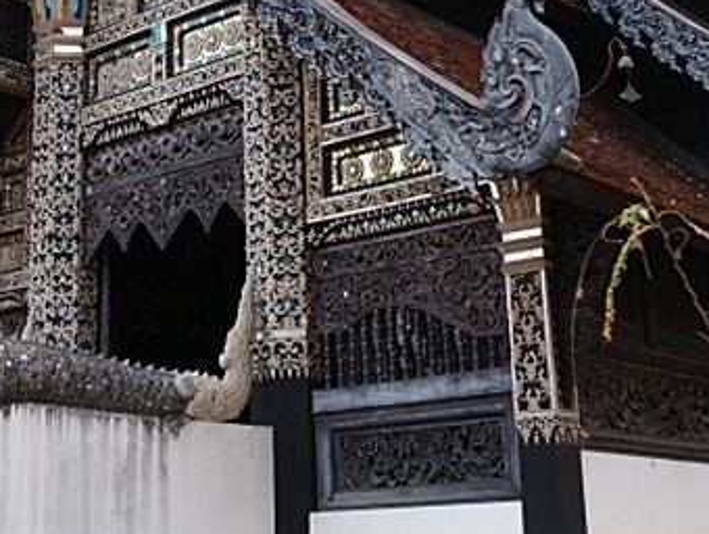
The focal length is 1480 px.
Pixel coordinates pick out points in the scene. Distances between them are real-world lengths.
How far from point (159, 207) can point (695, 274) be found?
110 inches

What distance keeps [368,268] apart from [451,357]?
0.60 metres

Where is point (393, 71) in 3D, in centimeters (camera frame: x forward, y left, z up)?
(625, -16, 83)

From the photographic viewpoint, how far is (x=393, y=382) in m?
6.93

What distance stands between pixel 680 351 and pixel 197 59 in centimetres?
292

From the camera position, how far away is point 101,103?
8.30 meters

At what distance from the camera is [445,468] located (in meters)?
6.69

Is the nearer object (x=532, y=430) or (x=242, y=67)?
(x=532, y=430)

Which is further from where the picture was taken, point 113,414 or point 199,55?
point 199,55

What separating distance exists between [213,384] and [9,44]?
3062 mm

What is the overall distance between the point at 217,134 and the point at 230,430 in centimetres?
167

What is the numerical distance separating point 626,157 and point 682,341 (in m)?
0.96

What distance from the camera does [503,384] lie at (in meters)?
6.56

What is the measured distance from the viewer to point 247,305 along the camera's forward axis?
731 centimetres

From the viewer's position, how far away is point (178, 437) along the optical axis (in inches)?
264

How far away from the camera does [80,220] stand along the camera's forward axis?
8300 millimetres

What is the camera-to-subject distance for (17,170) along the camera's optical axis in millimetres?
8961

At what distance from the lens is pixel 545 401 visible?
6209mm

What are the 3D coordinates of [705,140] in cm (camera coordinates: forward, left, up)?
(817, -190, 69)

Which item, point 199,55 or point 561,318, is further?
point 199,55

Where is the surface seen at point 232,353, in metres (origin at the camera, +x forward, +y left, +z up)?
(7.15, 0.59, -0.42)
